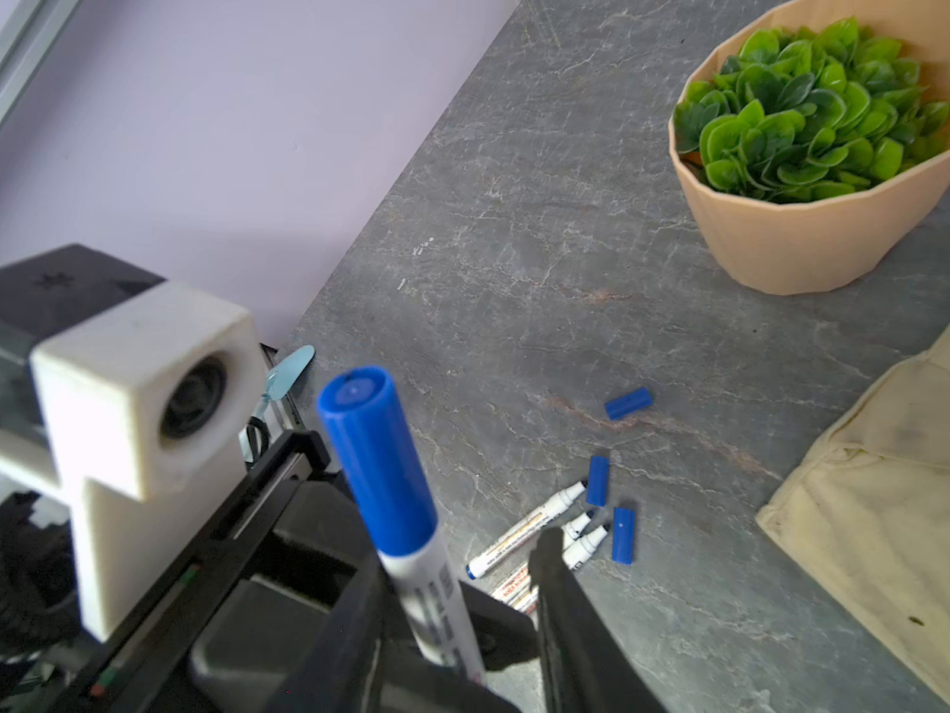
Operator: Please report the left/right offset of the cream glove near (922, 494) from the gripper. No need to be exact.
Robot: right by 25 centimeters
Operator: Tell me whether the jaws would still fall short of the cream glove near (922, 494) once pushed 15 centimeters along their axis.
Robot: nope
